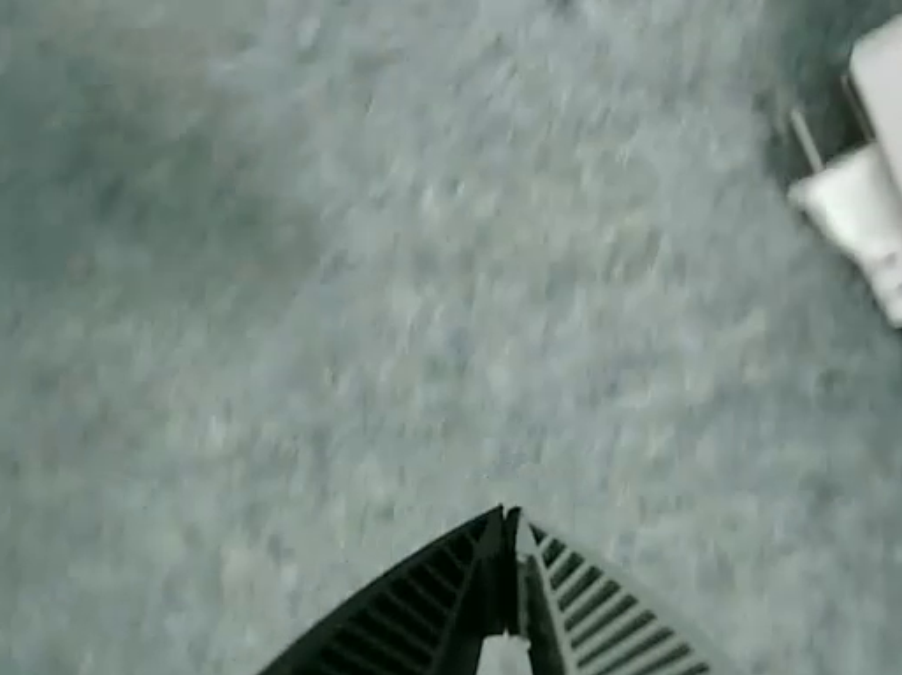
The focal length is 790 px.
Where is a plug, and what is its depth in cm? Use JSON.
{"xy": [851, 197], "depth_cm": 18.1}
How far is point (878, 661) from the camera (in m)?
0.211
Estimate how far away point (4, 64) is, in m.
0.178
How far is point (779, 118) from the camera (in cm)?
17.8
